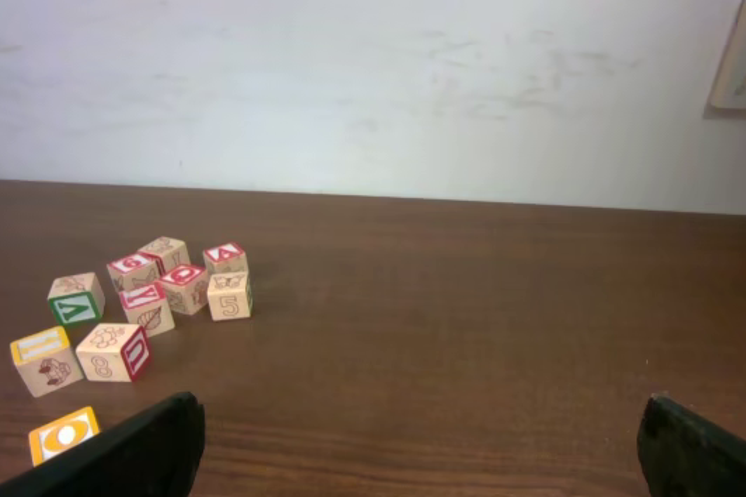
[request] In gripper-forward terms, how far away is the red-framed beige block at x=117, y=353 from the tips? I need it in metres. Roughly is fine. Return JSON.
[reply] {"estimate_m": 0.18}
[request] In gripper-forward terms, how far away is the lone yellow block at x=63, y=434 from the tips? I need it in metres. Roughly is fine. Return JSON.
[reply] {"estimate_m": 0.12}
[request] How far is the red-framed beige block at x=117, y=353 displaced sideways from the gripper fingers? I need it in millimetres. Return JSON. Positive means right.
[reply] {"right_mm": -213}
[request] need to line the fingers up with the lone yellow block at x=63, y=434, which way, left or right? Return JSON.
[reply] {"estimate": "left"}
